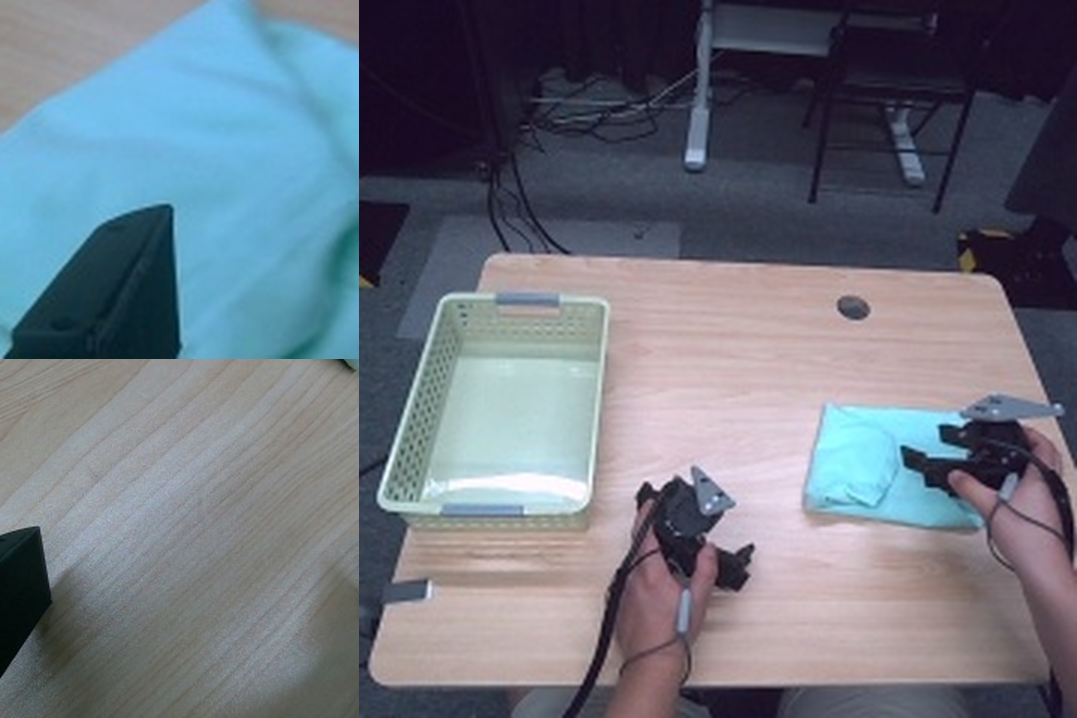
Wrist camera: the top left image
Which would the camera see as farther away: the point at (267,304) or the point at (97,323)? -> point at (267,304)
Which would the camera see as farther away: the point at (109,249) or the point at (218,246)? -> point at (218,246)
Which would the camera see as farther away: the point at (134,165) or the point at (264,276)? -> point at (134,165)
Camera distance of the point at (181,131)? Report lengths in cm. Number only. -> 19.6
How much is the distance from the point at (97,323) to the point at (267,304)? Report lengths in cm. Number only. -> 9.8
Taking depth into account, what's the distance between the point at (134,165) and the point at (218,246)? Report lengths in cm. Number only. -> 3.6
